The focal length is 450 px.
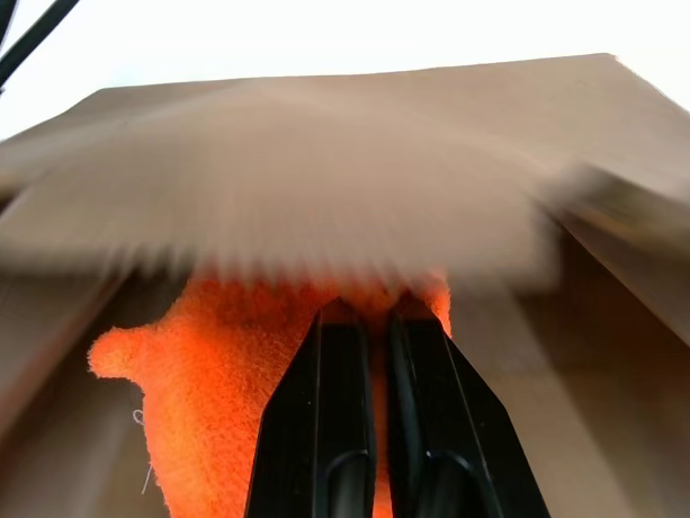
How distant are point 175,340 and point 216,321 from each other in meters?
0.010

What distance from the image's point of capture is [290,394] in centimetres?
6.7

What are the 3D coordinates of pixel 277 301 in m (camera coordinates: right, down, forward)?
(-0.016, 0.010, 0.105)

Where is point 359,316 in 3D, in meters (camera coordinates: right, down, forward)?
(0.003, 0.011, 0.086)

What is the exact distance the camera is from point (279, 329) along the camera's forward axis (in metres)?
0.101

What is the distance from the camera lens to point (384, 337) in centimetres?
8.4

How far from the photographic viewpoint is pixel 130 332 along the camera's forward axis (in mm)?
110

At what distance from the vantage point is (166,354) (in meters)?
0.100

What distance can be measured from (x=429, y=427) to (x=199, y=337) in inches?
2.31

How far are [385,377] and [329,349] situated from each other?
0.042 feet

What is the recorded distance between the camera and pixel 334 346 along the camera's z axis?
0.074 meters

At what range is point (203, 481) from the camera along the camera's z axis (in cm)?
8.6

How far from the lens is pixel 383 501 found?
0.073 m

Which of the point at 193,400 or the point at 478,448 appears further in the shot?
the point at 193,400

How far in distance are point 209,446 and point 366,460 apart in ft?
0.136

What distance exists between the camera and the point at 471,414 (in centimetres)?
6.4

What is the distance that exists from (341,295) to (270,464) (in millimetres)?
37

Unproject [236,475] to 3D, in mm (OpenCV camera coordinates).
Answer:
(-21, 42, 86)

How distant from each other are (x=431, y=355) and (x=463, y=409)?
0.010m
